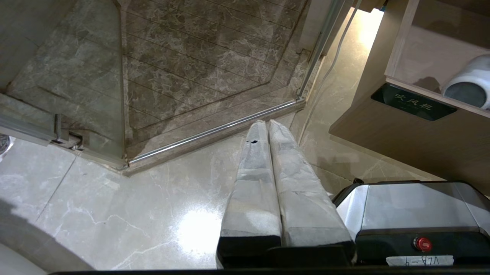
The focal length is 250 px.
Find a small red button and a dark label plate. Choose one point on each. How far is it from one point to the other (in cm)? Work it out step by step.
Small red button: pixel (422, 243), depth ≈ 44.6 cm
Dark label plate: pixel (421, 106), depth ≈ 33.1 cm
Offset in the image plane ≈ 24.3 cm
Depth offset = 44.6 - 33.1 = 11.5 cm
Total distance = √(offset in the image plane² + depth offset²) = √(24.3² + 11.5²) = 26.9 cm
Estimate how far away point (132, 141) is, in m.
0.72
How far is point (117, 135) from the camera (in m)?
0.66
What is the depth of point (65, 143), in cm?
46.9
